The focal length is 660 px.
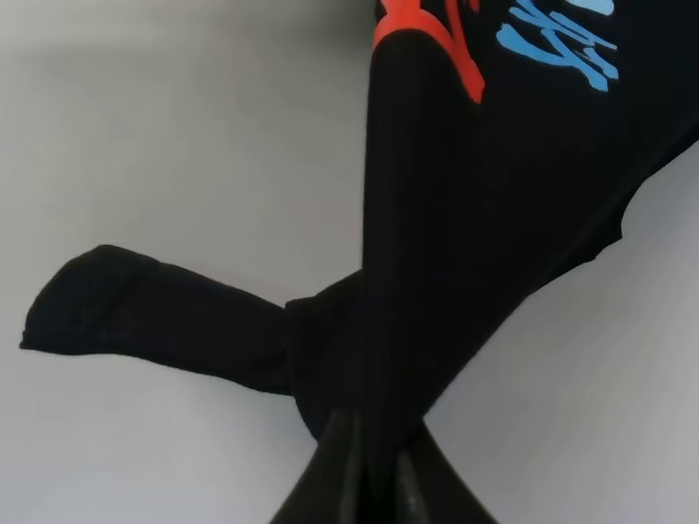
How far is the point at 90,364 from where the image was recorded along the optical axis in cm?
32.8

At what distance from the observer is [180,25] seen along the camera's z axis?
0.308 m

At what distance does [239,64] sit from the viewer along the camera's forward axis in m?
0.317

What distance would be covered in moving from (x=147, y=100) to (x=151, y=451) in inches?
6.99

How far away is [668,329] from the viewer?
0.408 metres

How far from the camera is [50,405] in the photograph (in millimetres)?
329

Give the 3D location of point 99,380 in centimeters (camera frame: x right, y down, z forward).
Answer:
(-12.3, 5.7, 33.1)

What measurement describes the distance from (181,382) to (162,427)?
0.026 meters

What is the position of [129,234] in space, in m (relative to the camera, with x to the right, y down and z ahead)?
(-0.105, -0.016, 0.321)

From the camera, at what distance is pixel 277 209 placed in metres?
0.335

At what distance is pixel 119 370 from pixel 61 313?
4.0 centimetres

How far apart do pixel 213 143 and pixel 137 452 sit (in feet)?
0.537

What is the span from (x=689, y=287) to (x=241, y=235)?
0.897 feet

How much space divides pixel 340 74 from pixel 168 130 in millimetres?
88

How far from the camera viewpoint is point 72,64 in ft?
0.987

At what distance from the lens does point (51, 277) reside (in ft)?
1.042

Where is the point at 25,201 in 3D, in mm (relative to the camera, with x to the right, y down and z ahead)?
(-149, -30, 308)

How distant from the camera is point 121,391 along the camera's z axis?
0.335 meters
